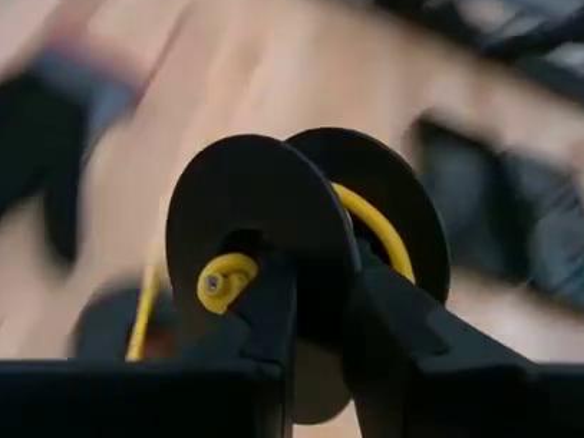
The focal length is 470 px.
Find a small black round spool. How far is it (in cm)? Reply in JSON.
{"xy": [358, 162], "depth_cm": 11.9}
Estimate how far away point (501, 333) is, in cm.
33.2
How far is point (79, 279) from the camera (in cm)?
24.1
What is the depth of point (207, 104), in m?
0.345
